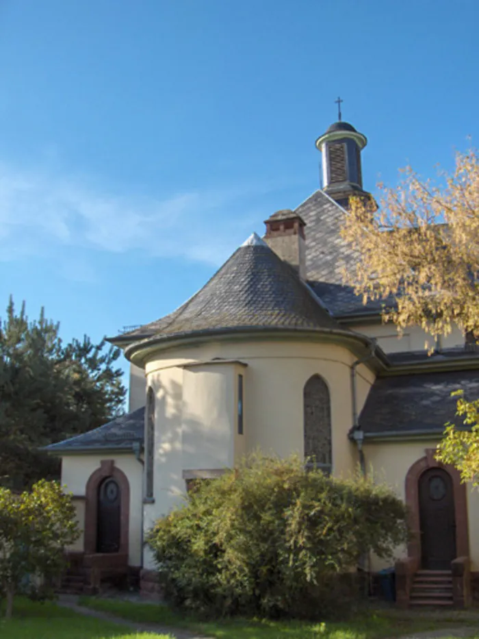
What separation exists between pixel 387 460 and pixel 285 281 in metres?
4.46

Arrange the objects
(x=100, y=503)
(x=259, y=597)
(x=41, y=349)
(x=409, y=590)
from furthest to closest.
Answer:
1. (x=41, y=349)
2. (x=100, y=503)
3. (x=409, y=590)
4. (x=259, y=597)

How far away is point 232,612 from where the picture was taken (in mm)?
11602

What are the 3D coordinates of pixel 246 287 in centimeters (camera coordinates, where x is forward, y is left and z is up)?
(1627, -14, 71)

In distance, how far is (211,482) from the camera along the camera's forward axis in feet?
40.9

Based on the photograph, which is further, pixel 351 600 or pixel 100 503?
pixel 100 503

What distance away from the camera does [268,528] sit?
11359mm

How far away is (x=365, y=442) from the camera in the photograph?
1572cm

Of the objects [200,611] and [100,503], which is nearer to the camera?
[200,611]

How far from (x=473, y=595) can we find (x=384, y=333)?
6.98m

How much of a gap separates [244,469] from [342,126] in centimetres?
2009

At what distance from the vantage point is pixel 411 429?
15.4m

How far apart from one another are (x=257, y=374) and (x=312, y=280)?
258 inches

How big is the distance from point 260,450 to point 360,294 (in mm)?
6713

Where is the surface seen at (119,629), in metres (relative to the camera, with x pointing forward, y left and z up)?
(11.06, 1.81, -4.65)

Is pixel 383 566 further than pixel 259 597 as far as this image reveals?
Yes

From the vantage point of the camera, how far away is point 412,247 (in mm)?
12922

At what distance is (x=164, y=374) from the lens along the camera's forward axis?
15.8 meters

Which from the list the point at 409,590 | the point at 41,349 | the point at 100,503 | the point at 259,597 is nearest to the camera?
the point at 259,597

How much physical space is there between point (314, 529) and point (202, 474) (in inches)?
141

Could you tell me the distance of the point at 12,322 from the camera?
90.0 ft

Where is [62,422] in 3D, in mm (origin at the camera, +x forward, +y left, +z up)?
(26031, 6262, -3633)

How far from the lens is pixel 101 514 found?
17719 mm
